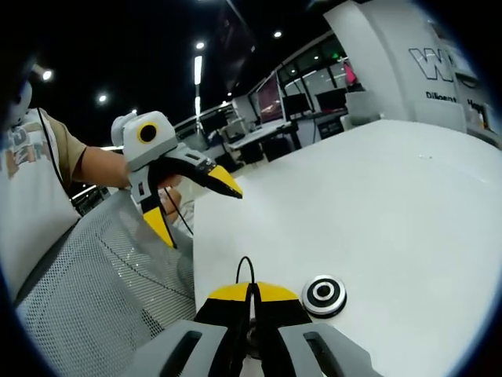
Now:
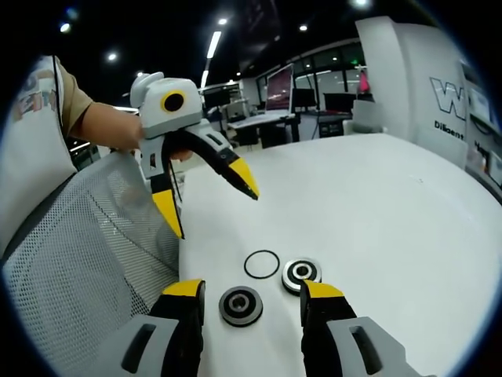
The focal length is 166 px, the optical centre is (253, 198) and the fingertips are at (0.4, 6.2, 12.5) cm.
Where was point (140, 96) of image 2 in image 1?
[119, 135]
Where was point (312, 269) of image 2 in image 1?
[334, 287]
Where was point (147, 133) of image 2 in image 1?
[132, 166]
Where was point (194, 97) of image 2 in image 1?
[166, 125]
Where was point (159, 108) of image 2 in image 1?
[137, 142]
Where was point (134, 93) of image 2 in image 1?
[114, 134]
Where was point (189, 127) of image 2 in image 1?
[168, 153]
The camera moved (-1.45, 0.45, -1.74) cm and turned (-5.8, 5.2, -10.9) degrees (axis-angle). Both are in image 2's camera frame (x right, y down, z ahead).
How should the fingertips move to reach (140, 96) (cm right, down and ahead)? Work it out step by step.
Match in image 1: (119, 135)
Lens distortion: large, but it has little effect on this depth
With the camera's turn undone = (119, 135) rotated by (5.8, -5.2, 10.9) degrees = (102, 79)
Disparity in x = 102 - 140 = -38 px
Pixels from centre = 102 - 253 = -151 px
Depth = (focal length * move right - pixels from centre * move ahead) / disparity = (166 * (-1.45) - (-151) * (-1.74)) / (-38) = (-240.7 - 262.74) / (-38) = -503.44 / (-38) = 13.2 cm
Right of the camera: about -13.2 cm
Down from the camera: about -11.7 cm
From the fingertips = (right, down, depth) - fingertips = (-13.2, -11.7, 13.2) - (0.4, 6.2, 12.5) = (-13.6, -17.9, 0.7) cm
Between the fingers? no
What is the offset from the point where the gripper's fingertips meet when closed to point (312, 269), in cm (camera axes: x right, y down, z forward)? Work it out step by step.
Match in image 1: (334, 287)
Lens distortion: too large to triangulate
Depth: about 15.3 cm
Right of the camera: about 6.1 cm
Down from the camera: about 7.3 cm
From the fingertips = (right, down, depth) - fingertips = (6.1, 7.3, 15.3) - (0.4, 6.2, 12.5) = (5.7, 1.1, 2.8) cm
Between the fingers? no
